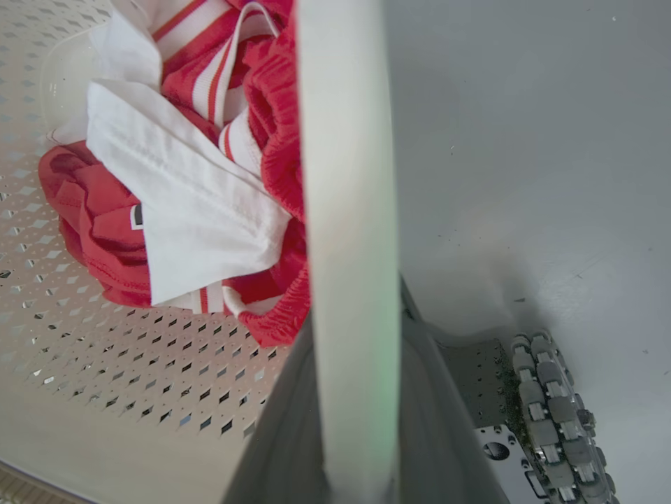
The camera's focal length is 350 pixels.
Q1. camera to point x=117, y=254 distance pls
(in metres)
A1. 0.224 m.

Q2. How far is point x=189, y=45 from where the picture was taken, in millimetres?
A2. 201 mm.

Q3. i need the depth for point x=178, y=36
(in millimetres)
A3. 200 mm.

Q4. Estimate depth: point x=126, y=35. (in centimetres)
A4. 19.1 cm.

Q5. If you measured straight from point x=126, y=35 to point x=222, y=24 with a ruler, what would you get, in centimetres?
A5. 5.2 cm.

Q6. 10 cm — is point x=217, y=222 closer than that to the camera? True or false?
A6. False.

